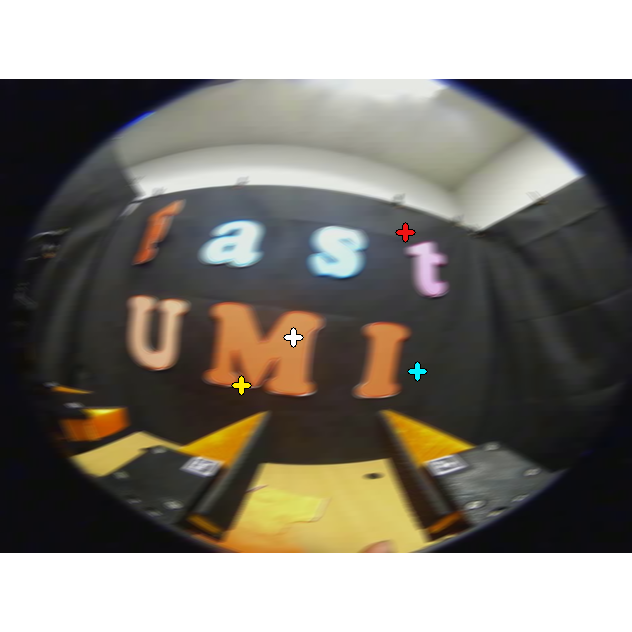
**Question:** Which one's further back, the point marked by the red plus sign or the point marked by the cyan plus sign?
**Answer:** The point marked by the red plus sign.

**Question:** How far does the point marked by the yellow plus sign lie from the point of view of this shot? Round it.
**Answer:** About 61 centimeters from the camera.

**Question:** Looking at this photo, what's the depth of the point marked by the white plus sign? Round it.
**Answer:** Its depth is about 64 centimeters.

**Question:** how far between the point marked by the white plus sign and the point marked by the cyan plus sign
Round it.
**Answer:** About 46 centimeters, straight-line.

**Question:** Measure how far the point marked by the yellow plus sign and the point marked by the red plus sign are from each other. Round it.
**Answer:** Somewhere around 92 centimeters.

